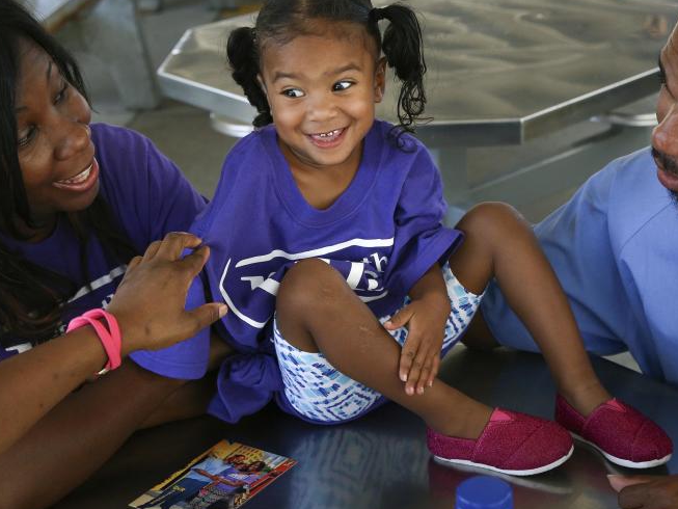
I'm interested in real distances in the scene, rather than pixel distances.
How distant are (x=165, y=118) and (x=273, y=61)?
398cm

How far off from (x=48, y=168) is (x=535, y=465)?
34.2 inches

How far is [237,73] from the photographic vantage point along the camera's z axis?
204cm

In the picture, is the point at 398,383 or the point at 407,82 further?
the point at 407,82

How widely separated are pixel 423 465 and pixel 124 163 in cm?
77

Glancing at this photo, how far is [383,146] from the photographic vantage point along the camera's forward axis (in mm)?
1911

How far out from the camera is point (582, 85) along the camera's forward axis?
284 centimetres

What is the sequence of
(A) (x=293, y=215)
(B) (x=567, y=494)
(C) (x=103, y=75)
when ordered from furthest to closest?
1. (C) (x=103, y=75)
2. (A) (x=293, y=215)
3. (B) (x=567, y=494)

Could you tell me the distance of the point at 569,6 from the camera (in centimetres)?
359

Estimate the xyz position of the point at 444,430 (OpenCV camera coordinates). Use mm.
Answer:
(163, 270, 1619)

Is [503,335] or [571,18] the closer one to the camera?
[503,335]

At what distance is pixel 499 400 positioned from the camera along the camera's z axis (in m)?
1.78

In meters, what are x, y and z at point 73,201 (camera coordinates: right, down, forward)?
(-0.42, -0.09, 1.71)

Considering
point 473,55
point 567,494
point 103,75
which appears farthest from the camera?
point 103,75

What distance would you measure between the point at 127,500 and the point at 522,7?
8.43ft

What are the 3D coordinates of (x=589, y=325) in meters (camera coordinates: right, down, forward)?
(0.45, 0.13, 1.90)

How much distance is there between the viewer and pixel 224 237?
172 cm

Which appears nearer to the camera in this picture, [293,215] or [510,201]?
[293,215]

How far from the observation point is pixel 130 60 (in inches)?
227

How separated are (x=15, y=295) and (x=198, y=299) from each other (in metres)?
0.28

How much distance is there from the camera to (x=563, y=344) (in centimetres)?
175

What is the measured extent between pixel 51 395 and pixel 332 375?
0.46 meters

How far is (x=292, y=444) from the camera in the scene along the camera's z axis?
1.70m
